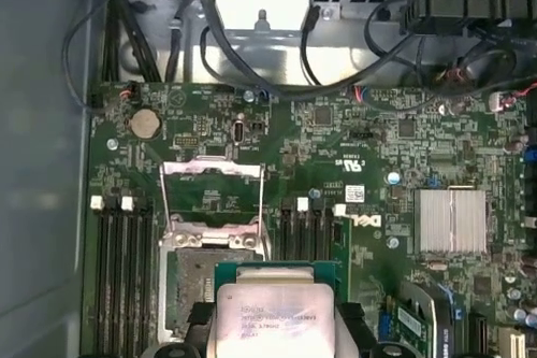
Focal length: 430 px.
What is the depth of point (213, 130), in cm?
29.7
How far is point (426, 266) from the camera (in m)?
0.288
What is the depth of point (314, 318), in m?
0.154
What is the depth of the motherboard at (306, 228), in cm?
29.4
